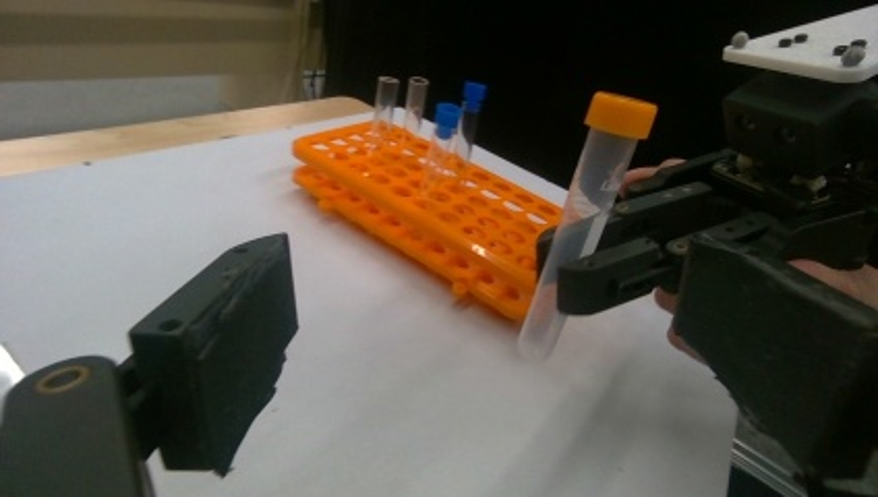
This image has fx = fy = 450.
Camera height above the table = 212 mm
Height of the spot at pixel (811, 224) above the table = 161 mm
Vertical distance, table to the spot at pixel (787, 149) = 178 mm
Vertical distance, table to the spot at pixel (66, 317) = 0 mm
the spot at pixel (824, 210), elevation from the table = 164 mm
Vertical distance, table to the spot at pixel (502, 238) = 49 mm
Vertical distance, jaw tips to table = 146 mm
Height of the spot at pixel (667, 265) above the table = 133 mm
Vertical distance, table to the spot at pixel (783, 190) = 163 mm
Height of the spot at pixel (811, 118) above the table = 192 mm
